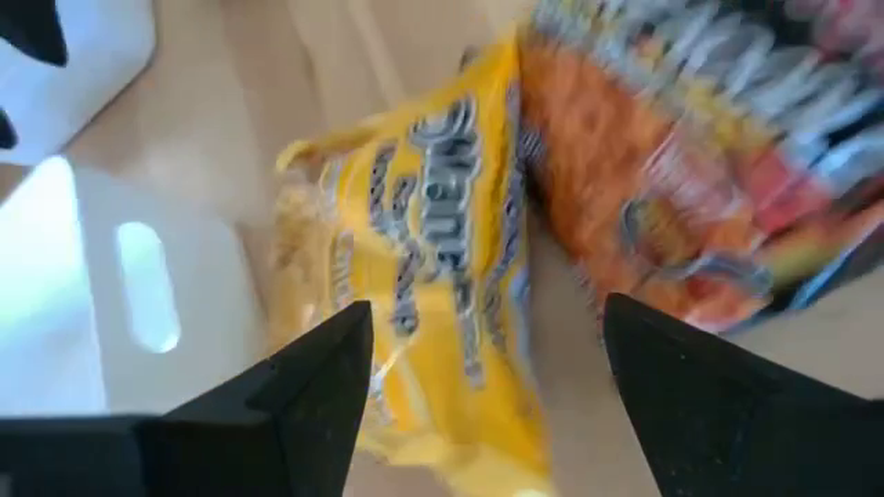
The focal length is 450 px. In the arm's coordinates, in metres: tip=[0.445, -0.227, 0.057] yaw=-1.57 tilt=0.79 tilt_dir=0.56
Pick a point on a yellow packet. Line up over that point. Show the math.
Yellow packet: pixel (430, 298)
Going straight down, the gripper lands at: (528, 334)
Gap right in the image ≈ -0.023 m
Gap up in the image ≈ 0.010 m
Image right, in the arm's axes = (cos(yaw), sin(yaw)) = (cos(-1.57), sin(-1.57)) = (0.001, -1.000)
Image up, in the arm's axes = (-sin(yaw), cos(yaw)) = (1.000, 0.001)
Move = gap right · image right + gap up · image up = -0.023 · (0.001, -1.000) + 0.010 · (1.000, 0.001) = (0.010, 0.023) m
Goal = tip + move = (0.445, -0.227) + (0.010, 0.023) = (0.455, -0.204) m
Length of the move = √(0.010² + 0.023²) = 0.025 m
Already lined up (within 0.02 m)? 0.025 ≥ 0.02, so no
